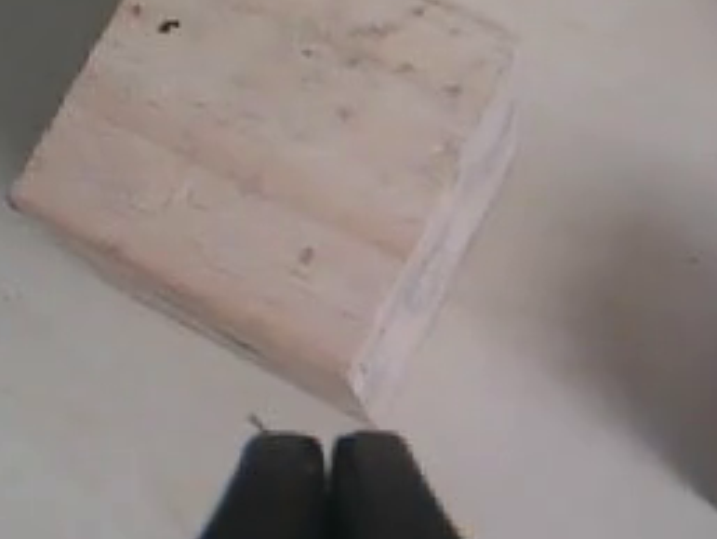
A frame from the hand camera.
Which is closer: pixel <350, 328>, pixel <648, 431>?
Pixel <350, 328>
Nearer to camera: pixel <629, 34>, or pixel <400, 249>?
Pixel <400, 249>
which one is more distant pixel <160, 191> or pixel <539, 305>
Pixel <539, 305>
Depth of the second-largest cube seen at <272, 154> from the viewer? (in inches)
8.2 inches
Tell me how far into the scene pixel <297, 272> sits, measured from the camera. (in inches)
8.0 inches
